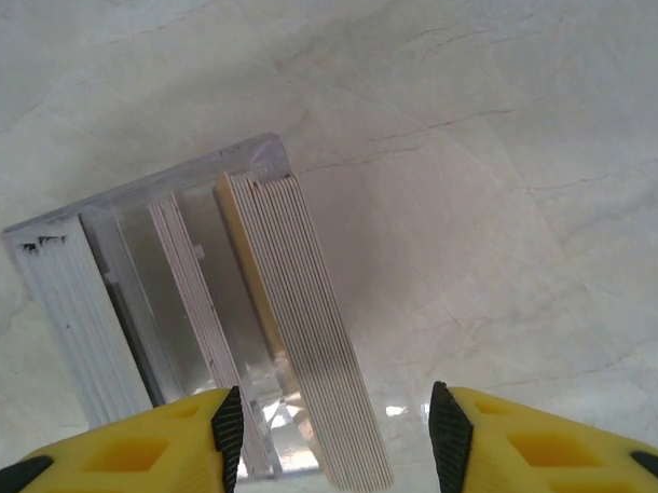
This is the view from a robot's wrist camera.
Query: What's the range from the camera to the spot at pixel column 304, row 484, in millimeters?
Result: about 198 mm
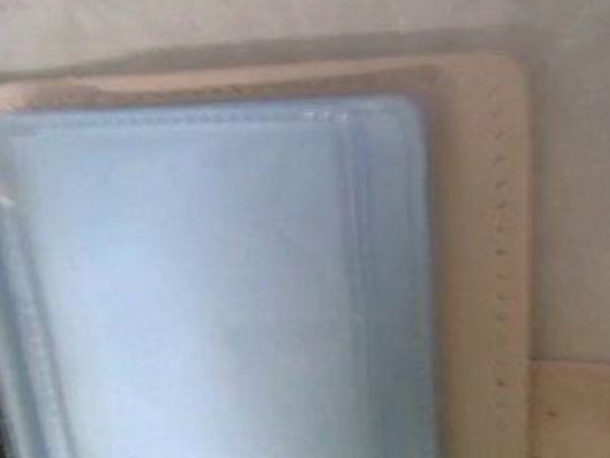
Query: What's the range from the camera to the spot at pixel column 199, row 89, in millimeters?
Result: about 108 mm
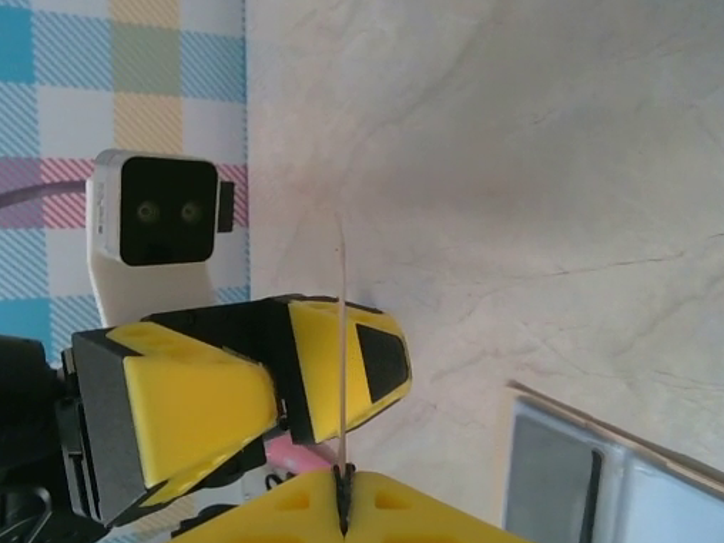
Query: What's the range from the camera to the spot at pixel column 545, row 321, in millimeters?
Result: about 299 mm
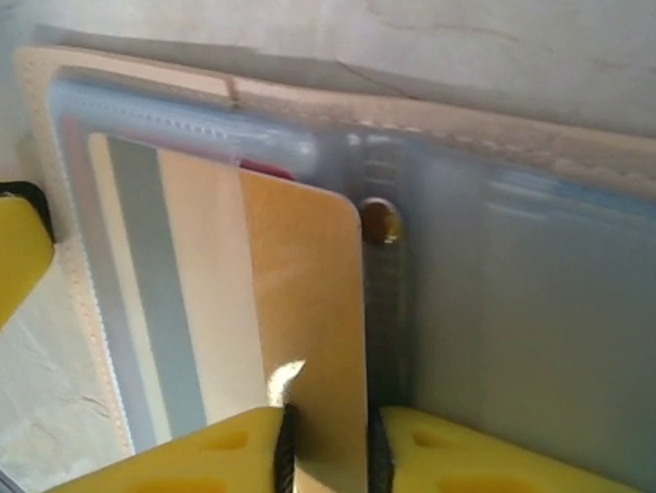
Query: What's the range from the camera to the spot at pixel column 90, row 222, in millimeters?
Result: about 129 mm
